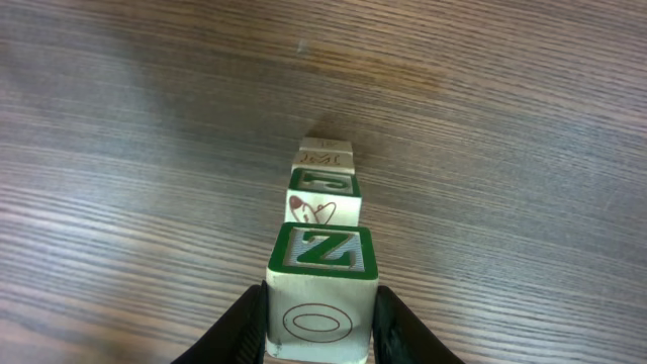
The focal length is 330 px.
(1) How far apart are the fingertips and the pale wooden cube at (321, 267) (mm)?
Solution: 12 mm
